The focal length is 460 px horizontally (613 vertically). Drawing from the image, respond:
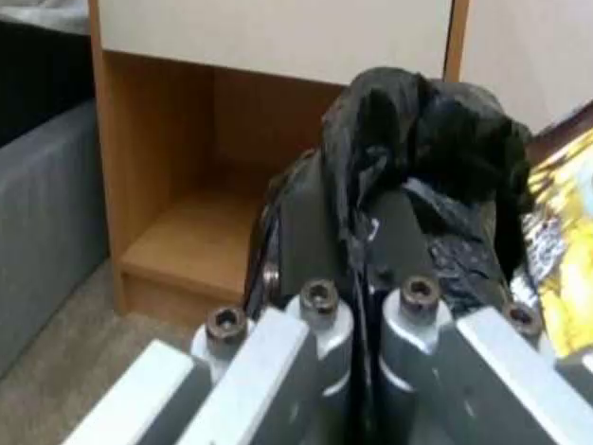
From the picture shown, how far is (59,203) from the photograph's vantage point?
58.3cm

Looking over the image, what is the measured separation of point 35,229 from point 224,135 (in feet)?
1.243

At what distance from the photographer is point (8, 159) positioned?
51.6cm

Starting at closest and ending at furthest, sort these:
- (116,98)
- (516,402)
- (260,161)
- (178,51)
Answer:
(516,402) → (178,51) → (116,98) → (260,161)

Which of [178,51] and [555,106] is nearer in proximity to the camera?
[178,51]

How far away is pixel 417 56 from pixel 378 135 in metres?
0.319

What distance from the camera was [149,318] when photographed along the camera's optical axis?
638mm

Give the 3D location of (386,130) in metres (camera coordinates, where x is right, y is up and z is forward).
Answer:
(0.027, 0.021, 0.135)

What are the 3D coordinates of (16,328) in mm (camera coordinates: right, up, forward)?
(-323, -91, 533)

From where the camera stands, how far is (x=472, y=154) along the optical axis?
148mm

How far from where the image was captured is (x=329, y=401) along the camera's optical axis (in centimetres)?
9.3

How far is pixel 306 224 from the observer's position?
0.116 metres

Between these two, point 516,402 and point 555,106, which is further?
point 555,106

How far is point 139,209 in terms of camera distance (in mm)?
634

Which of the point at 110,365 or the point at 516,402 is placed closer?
the point at 516,402

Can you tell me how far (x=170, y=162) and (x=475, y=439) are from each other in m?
0.661

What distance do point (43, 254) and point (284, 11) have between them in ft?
1.222

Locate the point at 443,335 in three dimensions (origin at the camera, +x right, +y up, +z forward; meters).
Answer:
(0.027, -0.015, 0.085)

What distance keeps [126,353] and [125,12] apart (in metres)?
0.313

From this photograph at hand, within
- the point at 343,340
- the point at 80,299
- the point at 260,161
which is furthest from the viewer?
the point at 260,161

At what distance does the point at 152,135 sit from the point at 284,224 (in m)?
0.565

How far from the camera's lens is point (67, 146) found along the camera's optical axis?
588 mm

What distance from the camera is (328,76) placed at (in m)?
0.452
